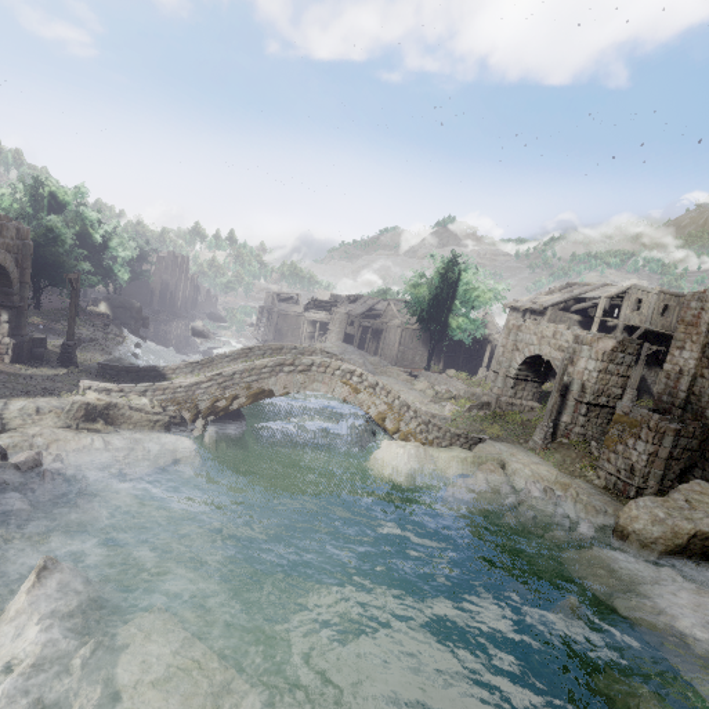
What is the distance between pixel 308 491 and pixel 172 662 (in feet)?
32.5

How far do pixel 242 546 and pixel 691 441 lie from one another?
740 inches

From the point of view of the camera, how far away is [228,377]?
1919 centimetres

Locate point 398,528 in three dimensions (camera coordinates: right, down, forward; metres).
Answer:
(1.56, 6.43, 16.14)

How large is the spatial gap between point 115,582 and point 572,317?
1496 inches

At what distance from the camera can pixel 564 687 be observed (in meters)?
10.1

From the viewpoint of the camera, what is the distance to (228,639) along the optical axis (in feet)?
30.8

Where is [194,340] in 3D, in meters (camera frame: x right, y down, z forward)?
(-21.47, -1.69, 57.50)

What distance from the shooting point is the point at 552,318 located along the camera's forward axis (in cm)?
3796

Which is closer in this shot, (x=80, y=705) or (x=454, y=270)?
(x=80, y=705)

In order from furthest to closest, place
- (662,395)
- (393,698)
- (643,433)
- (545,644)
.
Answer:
(662,395), (643,433), (545,644), (393,698)

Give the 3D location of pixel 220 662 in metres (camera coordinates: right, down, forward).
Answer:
(-2.66, 6.09, 8.33)

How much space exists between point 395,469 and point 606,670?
11.3 meters

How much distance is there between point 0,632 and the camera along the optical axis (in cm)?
695

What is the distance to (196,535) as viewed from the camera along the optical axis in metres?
12.9

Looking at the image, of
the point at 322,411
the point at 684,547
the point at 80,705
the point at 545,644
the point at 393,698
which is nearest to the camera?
the point at 80,705

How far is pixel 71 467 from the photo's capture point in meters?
13.1

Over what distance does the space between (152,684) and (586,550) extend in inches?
549

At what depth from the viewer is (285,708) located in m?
8.16

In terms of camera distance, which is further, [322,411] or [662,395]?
[322,411]

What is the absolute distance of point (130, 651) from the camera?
8.01 metres

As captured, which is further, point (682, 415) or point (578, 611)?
point (682, 415)

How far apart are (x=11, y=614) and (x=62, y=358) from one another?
17.8 m
